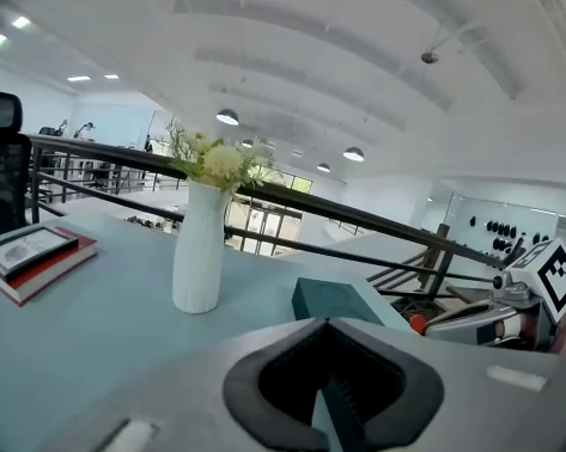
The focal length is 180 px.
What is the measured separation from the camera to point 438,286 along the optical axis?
0.932 meters

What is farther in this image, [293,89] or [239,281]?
[293,89]

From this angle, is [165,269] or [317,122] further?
[317,122]

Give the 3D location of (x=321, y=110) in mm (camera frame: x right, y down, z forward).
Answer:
(953, -3261, 4521)

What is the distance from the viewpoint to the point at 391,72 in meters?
2.298

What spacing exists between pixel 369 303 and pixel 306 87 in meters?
4.886

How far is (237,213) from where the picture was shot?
8150mm

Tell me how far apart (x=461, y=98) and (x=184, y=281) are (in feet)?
14.020

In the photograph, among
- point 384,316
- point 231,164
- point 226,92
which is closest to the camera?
point 231,164

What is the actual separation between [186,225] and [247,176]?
0.131m

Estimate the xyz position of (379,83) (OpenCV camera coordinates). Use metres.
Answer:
(1.775, -2.914, 2.723)

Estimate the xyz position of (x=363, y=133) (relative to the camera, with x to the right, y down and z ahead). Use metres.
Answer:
(2.337, -2.889, 4.815)

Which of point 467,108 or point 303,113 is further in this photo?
point 303,113

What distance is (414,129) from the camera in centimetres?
358.1

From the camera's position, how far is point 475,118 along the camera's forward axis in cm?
196.5

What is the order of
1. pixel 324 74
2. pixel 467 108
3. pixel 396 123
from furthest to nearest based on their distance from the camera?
pixel 396 123
pixel 324 74
pixel 467 108

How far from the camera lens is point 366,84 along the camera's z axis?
2945mm

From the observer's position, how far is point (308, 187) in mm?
6771

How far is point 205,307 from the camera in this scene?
32.0cm

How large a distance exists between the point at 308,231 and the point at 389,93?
5.596 m

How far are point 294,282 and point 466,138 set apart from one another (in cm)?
477.5

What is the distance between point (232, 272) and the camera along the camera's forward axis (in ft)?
1.675

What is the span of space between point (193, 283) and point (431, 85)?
4127mm
